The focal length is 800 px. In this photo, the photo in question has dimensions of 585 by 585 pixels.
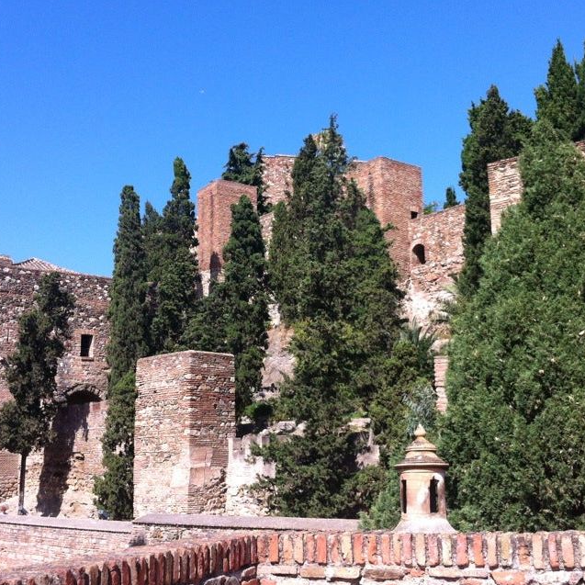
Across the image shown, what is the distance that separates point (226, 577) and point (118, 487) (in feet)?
42.9

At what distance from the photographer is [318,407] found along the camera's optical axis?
42.2ft

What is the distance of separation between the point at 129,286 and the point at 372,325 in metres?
7.05

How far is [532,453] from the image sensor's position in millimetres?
7682

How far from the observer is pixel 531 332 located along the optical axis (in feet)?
26.6

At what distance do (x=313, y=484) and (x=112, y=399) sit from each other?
7.03 m

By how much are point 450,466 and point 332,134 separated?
56.6ft

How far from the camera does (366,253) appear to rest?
70.3 feet

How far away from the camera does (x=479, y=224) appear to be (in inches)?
683

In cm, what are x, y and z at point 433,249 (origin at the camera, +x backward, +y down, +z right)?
(-2268, -122, 399)

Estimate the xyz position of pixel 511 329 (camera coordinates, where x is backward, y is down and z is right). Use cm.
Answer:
(-823, 38, 224)

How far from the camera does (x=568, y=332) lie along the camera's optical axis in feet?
26.1

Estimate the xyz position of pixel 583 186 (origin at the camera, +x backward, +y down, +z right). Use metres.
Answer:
(-8.87, -1.16, 3.21)

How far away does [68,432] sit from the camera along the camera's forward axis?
67.3ft

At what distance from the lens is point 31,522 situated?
40.7 ft

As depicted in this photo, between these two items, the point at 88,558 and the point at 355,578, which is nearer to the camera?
the point at 88,558

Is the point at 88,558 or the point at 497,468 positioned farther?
the point at 497,468

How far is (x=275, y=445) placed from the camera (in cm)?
1291

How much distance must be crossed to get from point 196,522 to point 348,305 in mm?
6208

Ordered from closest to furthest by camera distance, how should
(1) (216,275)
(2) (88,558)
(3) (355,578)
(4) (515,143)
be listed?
(2) (88,558), (3) (355,578), (4) (515,143), (1) (216,275)

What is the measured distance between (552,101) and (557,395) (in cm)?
1340

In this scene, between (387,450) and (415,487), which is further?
(387,450)

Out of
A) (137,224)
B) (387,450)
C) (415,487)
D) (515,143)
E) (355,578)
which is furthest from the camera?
(137,224)
